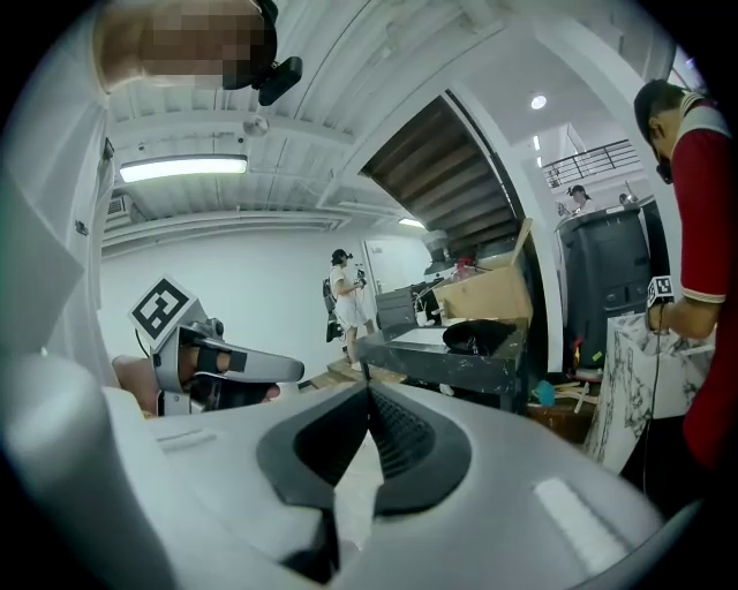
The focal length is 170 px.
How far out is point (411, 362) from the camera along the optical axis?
0.811 metres

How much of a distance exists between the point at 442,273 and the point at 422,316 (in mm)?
1148

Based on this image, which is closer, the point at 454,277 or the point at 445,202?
the point at 454,277

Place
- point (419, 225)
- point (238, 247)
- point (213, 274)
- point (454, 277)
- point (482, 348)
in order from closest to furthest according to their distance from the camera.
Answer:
1. point (482, 348)
2. point (454, 277)
3. point (213, 274)
4. point (238, 247)
5. point (419, 225)

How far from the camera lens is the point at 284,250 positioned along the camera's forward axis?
263.8 cm

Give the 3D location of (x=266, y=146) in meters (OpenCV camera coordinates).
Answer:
(-1.067, -1.542, 1.348)

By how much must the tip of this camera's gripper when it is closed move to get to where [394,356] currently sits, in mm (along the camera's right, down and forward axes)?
(145, 281, 790)

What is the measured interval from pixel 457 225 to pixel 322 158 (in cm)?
214.7

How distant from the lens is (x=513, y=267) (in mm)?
795

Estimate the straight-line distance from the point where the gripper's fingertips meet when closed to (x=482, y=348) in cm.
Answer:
62.4

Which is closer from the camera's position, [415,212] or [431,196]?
[431,196]

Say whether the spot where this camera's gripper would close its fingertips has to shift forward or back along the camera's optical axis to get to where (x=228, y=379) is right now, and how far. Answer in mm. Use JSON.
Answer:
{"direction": "forward", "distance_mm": 27}

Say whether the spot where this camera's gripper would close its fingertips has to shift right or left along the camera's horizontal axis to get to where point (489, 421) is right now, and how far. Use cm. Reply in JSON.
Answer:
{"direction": "right", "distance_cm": 5.7}

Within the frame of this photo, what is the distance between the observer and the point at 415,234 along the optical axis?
4.483 meters

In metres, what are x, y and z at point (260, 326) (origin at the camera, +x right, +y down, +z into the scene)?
(-1.561, 0.466, 2.249)

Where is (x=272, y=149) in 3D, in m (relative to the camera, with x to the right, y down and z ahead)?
(-1.028, -1.550, 1.406)

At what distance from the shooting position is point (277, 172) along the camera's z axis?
1.737 m

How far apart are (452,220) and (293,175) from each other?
2354 millimetres

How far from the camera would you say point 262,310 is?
7.577ft

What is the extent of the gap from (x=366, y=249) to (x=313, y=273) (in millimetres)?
1270

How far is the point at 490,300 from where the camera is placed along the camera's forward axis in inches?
34.96

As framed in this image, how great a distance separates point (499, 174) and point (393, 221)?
2351 mm

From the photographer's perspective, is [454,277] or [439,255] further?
[439,255]

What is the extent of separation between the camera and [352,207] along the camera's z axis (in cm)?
272.8

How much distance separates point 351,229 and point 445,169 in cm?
214.7

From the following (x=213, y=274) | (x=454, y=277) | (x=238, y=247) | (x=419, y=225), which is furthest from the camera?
(x=419, y=225)

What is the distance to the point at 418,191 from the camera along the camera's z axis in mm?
2148
